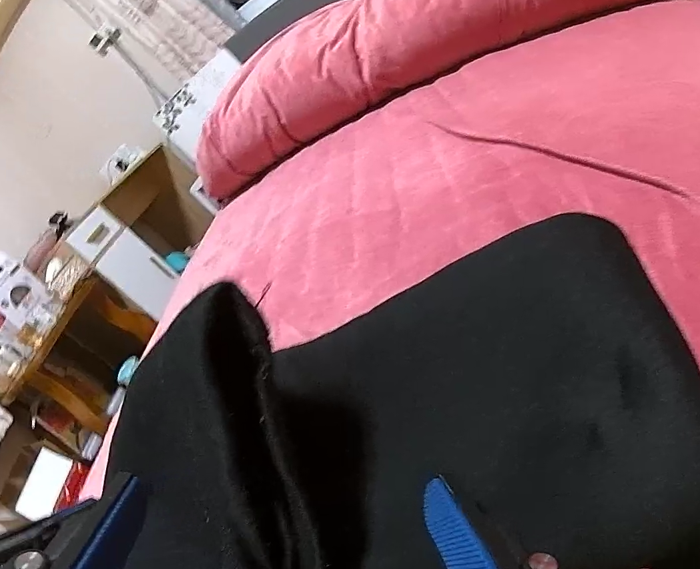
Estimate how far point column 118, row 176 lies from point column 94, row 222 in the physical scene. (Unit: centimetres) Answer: About 71 cm.
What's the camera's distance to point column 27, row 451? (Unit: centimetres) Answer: Approximately 111 cm.
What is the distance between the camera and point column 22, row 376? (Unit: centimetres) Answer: I'd estimate 96 cm.
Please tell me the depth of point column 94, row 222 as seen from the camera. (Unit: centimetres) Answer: It's 148 cm away.
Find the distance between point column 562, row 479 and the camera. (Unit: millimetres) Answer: 108 mm.
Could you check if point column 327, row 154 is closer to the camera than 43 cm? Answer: no
